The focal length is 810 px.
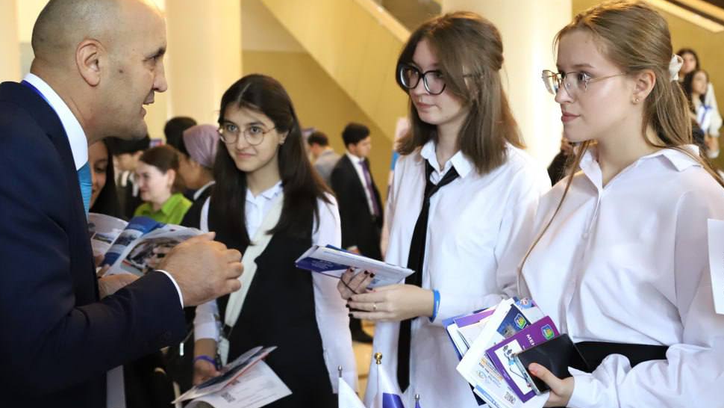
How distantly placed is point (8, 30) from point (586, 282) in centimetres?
373

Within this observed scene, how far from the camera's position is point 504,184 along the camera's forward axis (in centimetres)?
242

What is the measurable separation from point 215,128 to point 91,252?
3176 mm

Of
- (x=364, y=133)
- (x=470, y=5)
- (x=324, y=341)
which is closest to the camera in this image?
(x=324, y=341)

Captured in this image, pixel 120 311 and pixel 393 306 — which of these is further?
pixel 393 306

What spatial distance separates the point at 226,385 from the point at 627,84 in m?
1.34

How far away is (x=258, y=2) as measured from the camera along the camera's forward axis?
16012mm

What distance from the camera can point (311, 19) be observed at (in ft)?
41.6

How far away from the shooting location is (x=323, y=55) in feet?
40.7

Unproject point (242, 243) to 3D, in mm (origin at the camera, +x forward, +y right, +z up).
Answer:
(2961, -443, -145)

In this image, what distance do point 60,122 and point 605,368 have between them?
1.26 meters

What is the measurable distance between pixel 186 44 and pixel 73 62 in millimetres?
9059

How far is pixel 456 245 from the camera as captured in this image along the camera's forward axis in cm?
240

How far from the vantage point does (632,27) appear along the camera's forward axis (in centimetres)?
190

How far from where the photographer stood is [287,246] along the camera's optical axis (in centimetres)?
290

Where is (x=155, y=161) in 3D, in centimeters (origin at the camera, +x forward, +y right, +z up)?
(490, -126, 26)

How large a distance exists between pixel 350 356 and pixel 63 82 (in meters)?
1.62

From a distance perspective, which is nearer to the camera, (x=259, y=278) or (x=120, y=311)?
(x=120, y=311)

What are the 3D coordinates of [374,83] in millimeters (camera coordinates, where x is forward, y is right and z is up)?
(11005, 165, 1640)

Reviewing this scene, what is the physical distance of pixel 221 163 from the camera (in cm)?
311

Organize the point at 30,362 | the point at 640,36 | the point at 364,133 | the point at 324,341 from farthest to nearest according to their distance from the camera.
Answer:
the point at 364,133 > the point at 324,341 > the point at 640,36 > the point at 30,362

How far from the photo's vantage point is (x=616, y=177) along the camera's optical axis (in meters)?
1.93

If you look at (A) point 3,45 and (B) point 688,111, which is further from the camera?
(A) point 3,45
